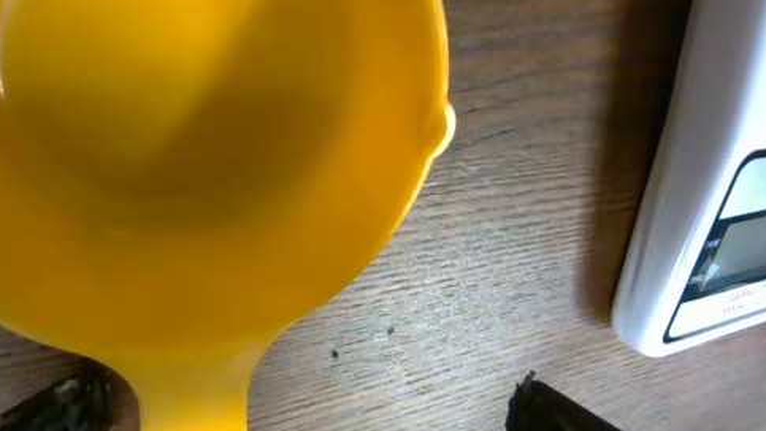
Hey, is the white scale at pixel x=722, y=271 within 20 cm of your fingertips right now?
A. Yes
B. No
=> A. Yes
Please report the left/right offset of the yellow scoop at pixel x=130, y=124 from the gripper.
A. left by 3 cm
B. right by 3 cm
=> A. left by 3 cm
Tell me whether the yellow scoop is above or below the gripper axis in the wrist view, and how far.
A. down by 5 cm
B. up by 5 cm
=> B. up by 5 cm
